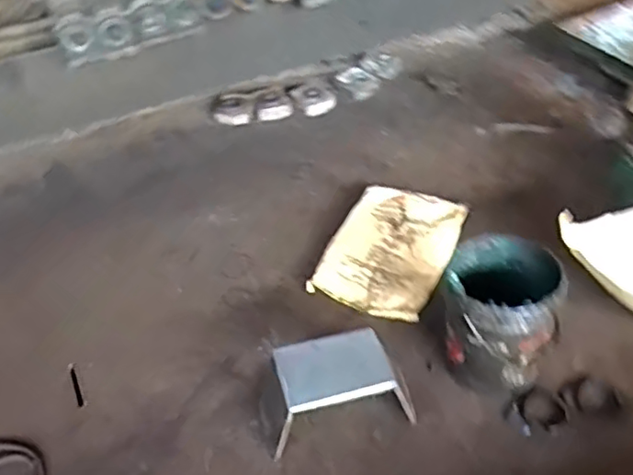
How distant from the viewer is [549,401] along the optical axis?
1.72 meters

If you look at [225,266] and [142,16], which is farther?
[142,16]

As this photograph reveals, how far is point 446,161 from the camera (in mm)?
2462

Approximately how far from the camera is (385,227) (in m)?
2.24

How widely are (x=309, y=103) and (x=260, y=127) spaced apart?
0.27 metres

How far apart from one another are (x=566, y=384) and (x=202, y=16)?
204.7cm

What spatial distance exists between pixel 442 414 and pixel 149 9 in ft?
6.33

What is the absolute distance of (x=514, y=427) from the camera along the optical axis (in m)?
1.68

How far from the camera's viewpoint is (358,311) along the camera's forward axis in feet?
6.58

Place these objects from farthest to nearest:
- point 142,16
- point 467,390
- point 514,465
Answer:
point 142,16, point 467,390, point 514,465

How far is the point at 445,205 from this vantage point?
90.98 inches

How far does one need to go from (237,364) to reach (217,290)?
11.78 inches

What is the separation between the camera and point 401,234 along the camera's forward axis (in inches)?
87.66

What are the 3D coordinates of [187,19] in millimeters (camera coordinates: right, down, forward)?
(-552, -934, 2644)

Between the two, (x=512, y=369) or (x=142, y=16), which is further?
(x=142, y=16)

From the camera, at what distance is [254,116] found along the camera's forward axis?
2840mm

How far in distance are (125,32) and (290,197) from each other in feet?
3.12

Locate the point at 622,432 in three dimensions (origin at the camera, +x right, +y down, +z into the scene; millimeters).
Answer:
(799, 509, 1628)

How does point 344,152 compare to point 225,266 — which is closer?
point 225,266

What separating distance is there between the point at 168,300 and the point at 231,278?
0.22m

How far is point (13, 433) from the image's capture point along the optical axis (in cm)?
169.6

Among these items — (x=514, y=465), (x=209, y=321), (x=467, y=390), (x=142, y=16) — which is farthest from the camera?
(x=142, y=16)

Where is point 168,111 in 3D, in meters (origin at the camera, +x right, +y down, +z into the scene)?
(-0.667, -0.567, 2.771)
